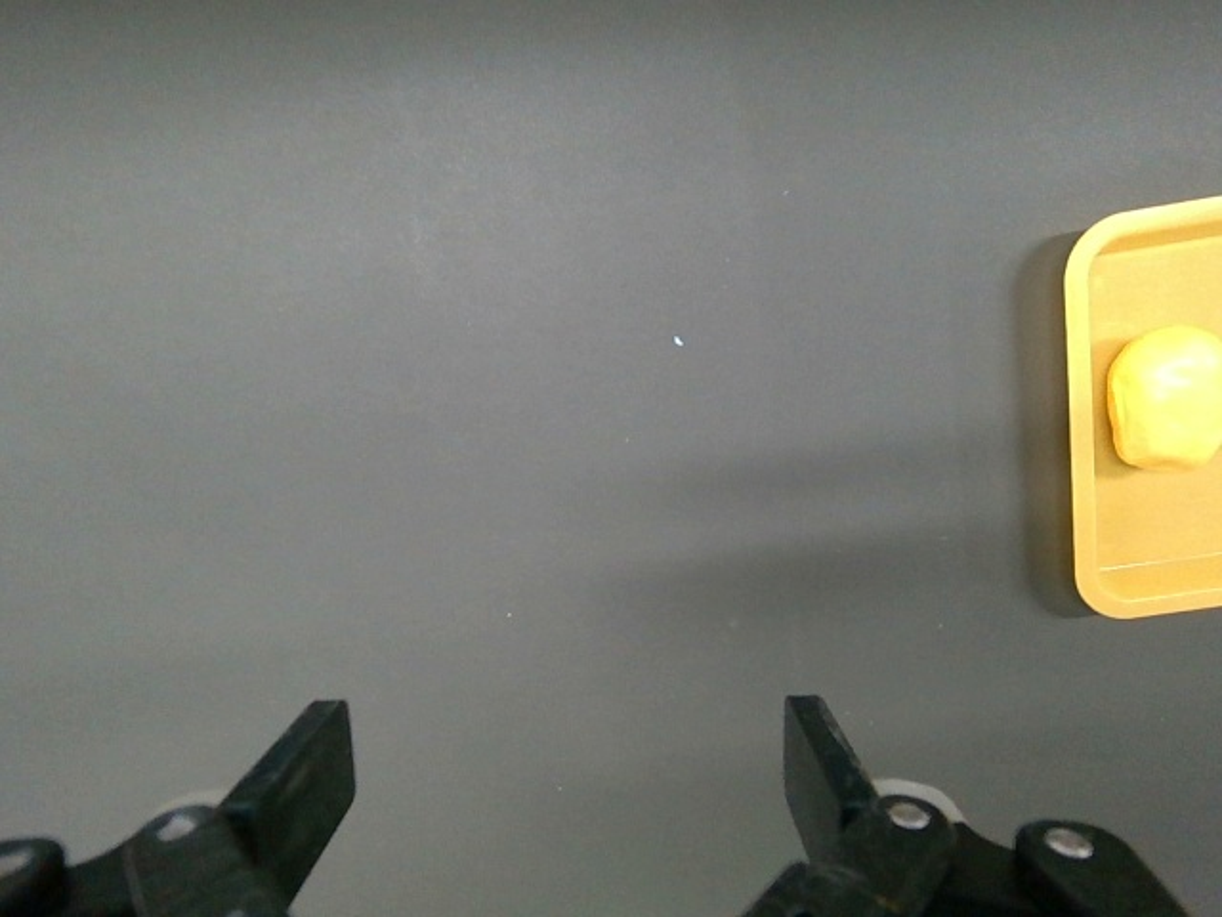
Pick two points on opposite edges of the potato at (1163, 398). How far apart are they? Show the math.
Physical span: about 8.5 cm
Endpoints: (1163, 329), (1163, 467)
Span in pixels = 467 - 329 = 138 px
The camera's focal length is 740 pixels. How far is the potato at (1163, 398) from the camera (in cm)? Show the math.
Distance = focal length * physical span / span in pixels = 740 * 8.5 / 138 = 45.6 cm
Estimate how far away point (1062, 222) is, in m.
0.467
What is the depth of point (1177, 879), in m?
0.555
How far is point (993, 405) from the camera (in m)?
0.491
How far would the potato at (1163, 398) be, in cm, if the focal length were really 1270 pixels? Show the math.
Distance = focal length * physical span / span in pixels = 1270 * 8.5 / 138 = 78.2 cm
